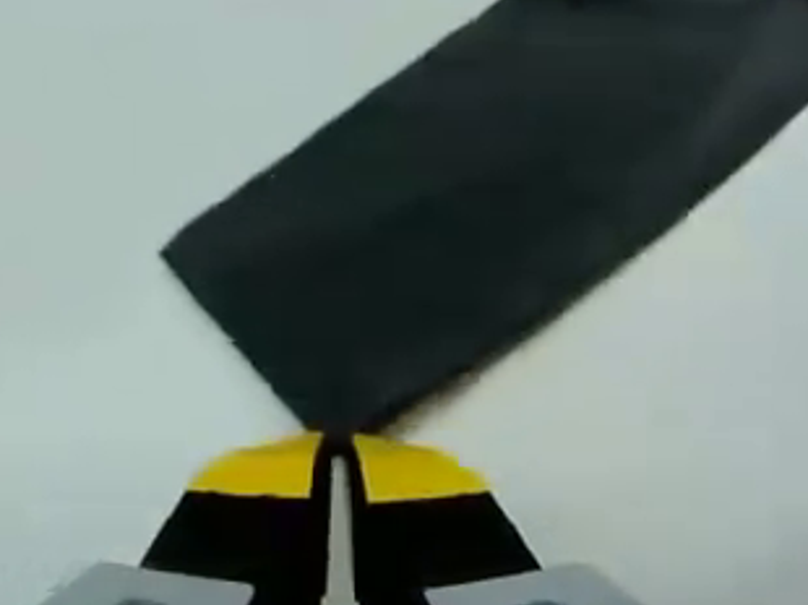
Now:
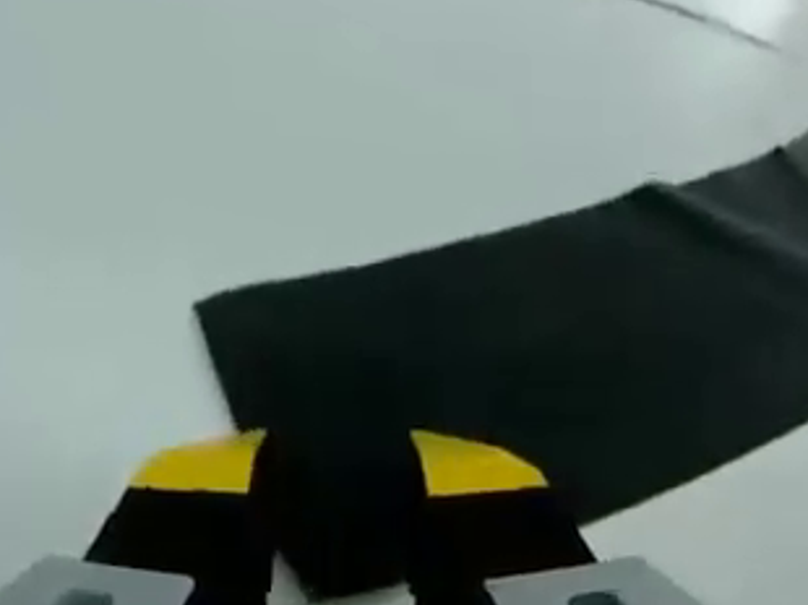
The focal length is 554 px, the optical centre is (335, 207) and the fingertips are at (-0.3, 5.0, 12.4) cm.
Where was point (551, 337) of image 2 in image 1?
[478, 150]
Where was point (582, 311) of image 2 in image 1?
[501, 115]
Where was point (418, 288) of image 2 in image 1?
[343, 153]
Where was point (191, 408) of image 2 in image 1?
[196, 354]
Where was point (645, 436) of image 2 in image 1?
[604, 207]
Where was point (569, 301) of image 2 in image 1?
[485, 111]
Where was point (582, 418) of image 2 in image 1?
[534, 212]
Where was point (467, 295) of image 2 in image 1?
[388, 143]
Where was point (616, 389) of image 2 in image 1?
[559, 174]
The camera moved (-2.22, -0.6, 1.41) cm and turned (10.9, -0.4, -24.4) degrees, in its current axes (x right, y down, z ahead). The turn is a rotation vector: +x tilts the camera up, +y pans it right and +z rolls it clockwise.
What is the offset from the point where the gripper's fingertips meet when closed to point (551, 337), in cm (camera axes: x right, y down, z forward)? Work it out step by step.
In image 1: (478, 150)
Lens distortion: too large to triangulate
Estimated depth ≈ 15.9 cm
Right of the camera ≈ 6.7 cm
Down from the camera ≈ 4.0 cm
Offset = (right, down, depth) - fingertips = (6.7, 4.0, 15.9) - (-0.3, 5.0, 12.4) = (7.0, -1.0, 3.5) cm
Between the fingers? no
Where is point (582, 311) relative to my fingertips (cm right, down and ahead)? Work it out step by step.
In image 1: (501, 115)
Lens distortion: too large to triangulate
Estimated depth ≈ 16.6 cm
Right of the camera ≈ 8.1 cm
Down from the camera ≈ 3.4 cm
Offset = (right, down, depth) - fingertips = (8.1, 3.4, 16.6) - (-0.3, 5.0, 12.4) = (8.4, -1.6, 4.2) cm
Between the fingers? no
